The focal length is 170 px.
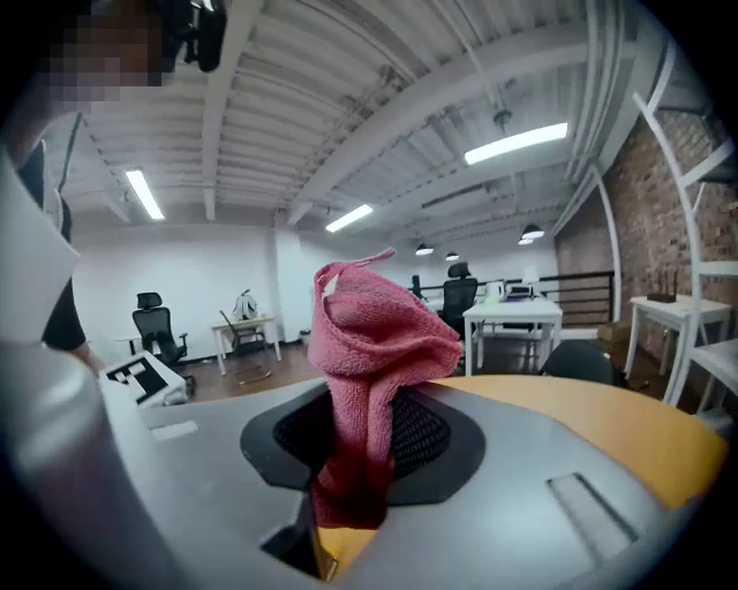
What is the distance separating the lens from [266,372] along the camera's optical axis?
225.7 centimetres

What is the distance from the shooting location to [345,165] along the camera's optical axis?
76.68 inches

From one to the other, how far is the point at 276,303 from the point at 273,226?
5.637 feet

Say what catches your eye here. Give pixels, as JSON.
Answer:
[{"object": "pink cloth", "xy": [370, 345]}]

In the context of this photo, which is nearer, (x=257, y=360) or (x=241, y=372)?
(x=241, y=372)

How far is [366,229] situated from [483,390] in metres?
5.415

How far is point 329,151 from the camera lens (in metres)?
2.017

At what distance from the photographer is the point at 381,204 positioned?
3.814 metres

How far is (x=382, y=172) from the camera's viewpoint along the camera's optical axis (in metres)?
2.621

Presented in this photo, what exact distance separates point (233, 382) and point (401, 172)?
4.182 meters

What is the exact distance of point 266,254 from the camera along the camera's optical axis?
11.207 ft

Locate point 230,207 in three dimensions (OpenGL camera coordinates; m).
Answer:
(-2.786, 1.684, -2.796)

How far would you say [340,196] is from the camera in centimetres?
326.8

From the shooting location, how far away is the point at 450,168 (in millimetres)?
2513

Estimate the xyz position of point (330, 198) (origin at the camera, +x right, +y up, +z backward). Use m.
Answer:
(-0.766, 1.906, -3.320)

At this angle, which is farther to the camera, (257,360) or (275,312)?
(275,312)

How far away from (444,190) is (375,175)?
130.5 centimetres

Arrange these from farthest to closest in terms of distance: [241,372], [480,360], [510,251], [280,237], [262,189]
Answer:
[510,251] → [280,237] → [262,189] → [241,372] → [480,360]
